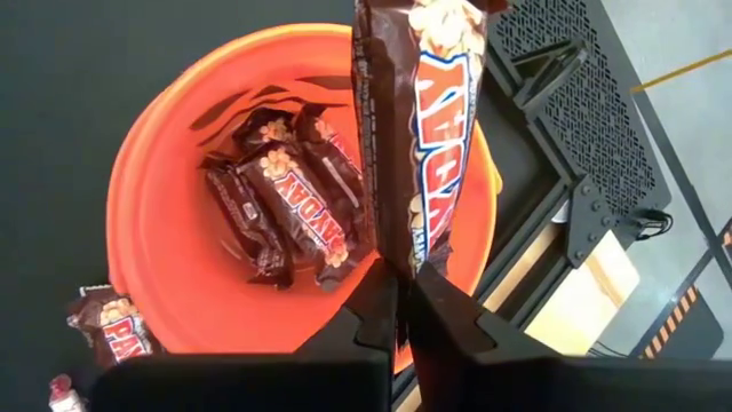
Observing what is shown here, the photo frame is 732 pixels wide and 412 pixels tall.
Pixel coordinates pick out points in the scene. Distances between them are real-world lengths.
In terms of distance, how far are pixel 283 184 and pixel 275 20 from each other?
4.29 inches

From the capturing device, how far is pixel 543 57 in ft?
0.936

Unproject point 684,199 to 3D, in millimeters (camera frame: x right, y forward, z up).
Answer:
(1505, 1752, 44)

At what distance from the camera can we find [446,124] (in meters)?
0.076

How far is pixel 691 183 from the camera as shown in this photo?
1.754 m

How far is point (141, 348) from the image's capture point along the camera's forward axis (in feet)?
0.691

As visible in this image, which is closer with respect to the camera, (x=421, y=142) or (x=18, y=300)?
(x=421, y=142)

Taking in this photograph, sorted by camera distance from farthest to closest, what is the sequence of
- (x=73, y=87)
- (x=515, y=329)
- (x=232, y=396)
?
(x=73, y=87) > (x=515, y=329) > (x=232, y=396)

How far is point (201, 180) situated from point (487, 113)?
0.213 metres

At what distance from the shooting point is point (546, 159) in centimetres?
30.2

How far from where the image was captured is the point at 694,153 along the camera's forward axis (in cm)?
173.6

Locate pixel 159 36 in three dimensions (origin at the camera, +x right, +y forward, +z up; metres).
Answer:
(-0.118, 0.209, 0.098)

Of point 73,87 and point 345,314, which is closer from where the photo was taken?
point 345,314

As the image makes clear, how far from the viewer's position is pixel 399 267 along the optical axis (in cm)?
9.3

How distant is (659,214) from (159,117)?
92.0cm

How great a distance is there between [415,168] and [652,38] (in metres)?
2.015

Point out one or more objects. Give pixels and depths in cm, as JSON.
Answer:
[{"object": "orange bucket", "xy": [150, 172], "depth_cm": 12.4}, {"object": "brown PayDay bar", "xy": [422, 126], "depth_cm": 7.3}]

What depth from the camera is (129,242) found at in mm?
120
